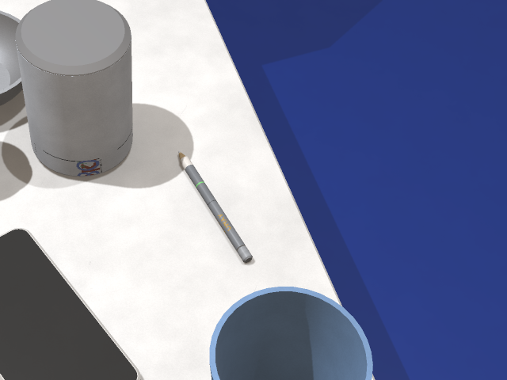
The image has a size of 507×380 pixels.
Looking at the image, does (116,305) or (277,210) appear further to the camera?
(277,210)

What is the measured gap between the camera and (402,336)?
1.311m

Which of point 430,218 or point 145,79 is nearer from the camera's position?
point 145,79

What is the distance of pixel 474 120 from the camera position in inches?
63.09

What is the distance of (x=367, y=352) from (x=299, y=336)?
54mm

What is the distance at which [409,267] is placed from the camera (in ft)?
4.556

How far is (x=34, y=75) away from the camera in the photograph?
55.9 cm

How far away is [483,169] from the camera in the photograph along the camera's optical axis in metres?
1.532

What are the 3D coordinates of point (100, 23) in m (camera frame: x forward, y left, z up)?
(0.575, 0.100, 0.109)

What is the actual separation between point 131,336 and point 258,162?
0.563 feet

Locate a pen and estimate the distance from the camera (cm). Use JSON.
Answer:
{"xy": [215, 208], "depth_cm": 62.0}

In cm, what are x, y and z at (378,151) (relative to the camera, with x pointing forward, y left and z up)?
(153.3, -21.8, 6.7)

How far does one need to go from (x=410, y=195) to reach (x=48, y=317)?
1.009 meters

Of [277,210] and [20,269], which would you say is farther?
[277,210]

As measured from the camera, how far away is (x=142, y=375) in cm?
54.4

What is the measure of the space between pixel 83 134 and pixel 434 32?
4.170 feet

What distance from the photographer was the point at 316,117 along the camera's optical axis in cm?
156.9

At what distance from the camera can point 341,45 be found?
1692 millimetres
